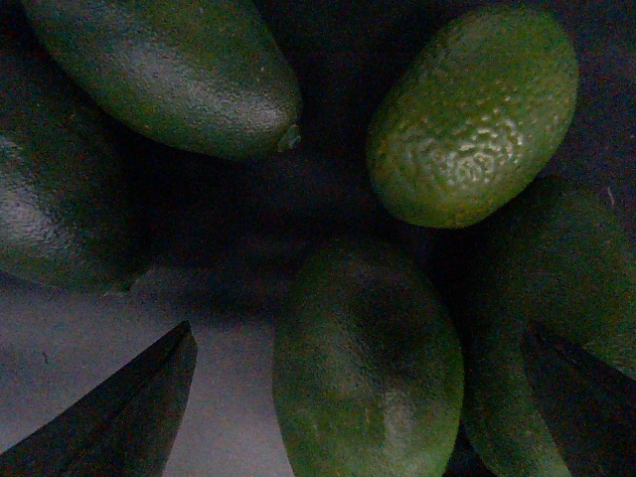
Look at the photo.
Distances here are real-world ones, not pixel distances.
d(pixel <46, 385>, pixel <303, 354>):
0.099 m.
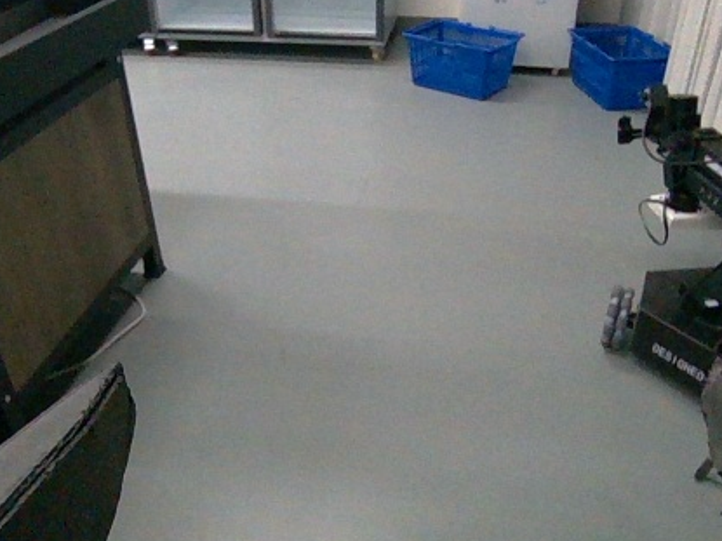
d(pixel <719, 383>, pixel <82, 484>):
0.086 m.
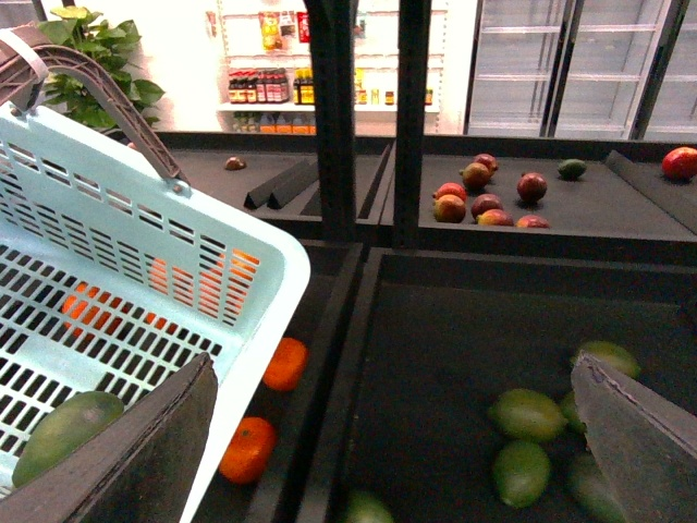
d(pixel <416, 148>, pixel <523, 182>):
0.381 m.
